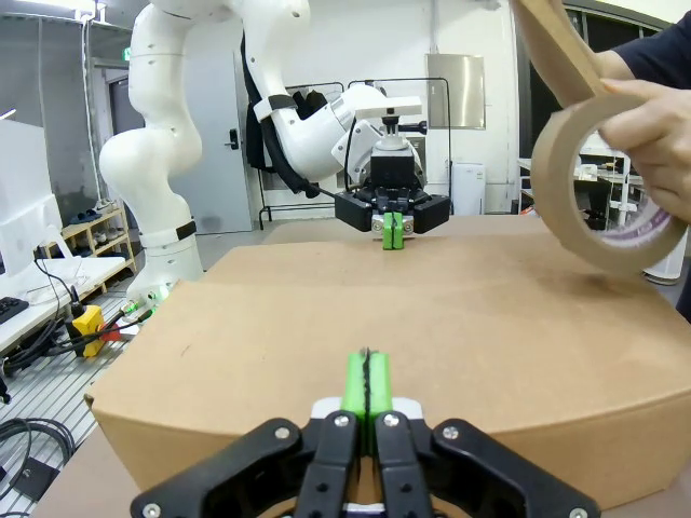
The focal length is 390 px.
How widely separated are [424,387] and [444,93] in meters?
3.92

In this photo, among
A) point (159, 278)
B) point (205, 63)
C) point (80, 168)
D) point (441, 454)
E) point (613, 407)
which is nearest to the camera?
point (441, 454)

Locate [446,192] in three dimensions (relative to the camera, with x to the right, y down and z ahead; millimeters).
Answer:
(1061, -812, 3901)

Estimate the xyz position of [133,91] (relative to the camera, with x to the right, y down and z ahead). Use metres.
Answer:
(-0.386, -0.326, 0.574)

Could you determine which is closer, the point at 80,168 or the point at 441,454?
the point at 441,454

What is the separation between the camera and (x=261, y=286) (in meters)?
0.28

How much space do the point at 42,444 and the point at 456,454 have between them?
2.008ft

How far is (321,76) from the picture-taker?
11.484 feet

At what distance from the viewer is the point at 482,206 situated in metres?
3.71

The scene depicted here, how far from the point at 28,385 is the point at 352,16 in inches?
154.96

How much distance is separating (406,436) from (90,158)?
3.81m

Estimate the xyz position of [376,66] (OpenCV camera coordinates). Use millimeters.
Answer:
(305, -2010, 3433)

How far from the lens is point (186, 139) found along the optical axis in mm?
679

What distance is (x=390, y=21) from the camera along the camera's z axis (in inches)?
128.33

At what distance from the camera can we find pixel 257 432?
0.10m

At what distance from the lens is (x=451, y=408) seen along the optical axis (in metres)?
0.15

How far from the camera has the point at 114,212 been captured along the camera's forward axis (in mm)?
2853

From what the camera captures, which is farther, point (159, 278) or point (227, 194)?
point (227, 194)

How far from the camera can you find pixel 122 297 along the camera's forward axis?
0.89 meters

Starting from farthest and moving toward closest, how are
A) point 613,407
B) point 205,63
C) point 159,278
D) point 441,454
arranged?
1. point 205,63
2. point 159,278
3. point 613,407
4. point 441,454

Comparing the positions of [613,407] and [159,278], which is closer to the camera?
[613,407]

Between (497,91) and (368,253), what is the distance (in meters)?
3.94

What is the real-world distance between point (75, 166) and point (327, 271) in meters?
3.47
